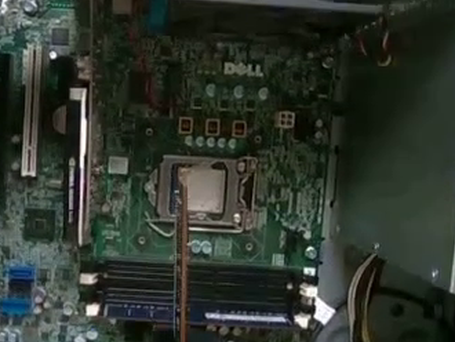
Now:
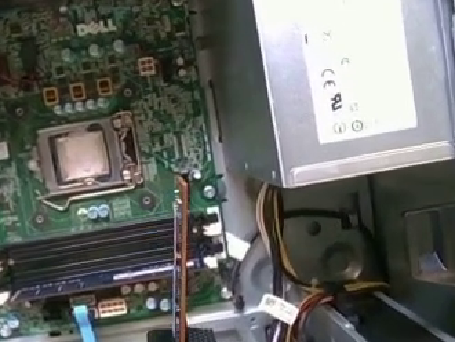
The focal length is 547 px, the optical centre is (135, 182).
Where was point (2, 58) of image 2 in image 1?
[148, 78]
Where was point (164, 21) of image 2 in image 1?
[310, 80]
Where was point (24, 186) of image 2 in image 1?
[134, 205]
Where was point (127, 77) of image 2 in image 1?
[261, 125]
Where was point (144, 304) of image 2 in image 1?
out of view
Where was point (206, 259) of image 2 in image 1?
[297, 318]
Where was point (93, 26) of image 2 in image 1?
[240, 68]
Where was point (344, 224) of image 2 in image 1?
[426, 312]
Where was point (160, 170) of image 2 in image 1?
[269, 221]
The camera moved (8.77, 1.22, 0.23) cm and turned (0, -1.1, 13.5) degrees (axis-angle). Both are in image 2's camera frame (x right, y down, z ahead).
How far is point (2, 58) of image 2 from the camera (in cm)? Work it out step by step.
Same point in image 1: (148, 78)
Lens distortion: small
Corrected for the turn = (148, 78) rotated by (0, 1.1, -13.5) degrees = (134, 77)
Shift in x = 134 − 2 = 132 px
Pixels from centre = 134 − 135 = -1 px
Depth = (focal length × move right − pixels from centre × move ahead) ÷ shift = (547 × 8.77 − (-1) × 0.23) ÷ 132 = (4797.19 − (-0.23)) ÷ 132 = 4797.42 ÷ 132 = 36.3 cm
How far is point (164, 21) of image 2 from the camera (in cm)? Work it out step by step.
Same point in image 1: (310, 80)
Lens distortion: small
Corrected for the turn = (310, 80) rotated by (0, 1.1, -13.5) degrees = (293, 40)
Shift in x = 293 − 164 = 129 px
Pixels from centre = 293 − 135 = 158 px
Depth = (focal length × move right − pixels from centre × move ahead) ÷ shift = (547 × 8.77 − 158 × 0.23) ÷ 129 = (4797.19 − 36.34) ÷ 129 = 4760.85 ÷ 129 = 36.9 cm
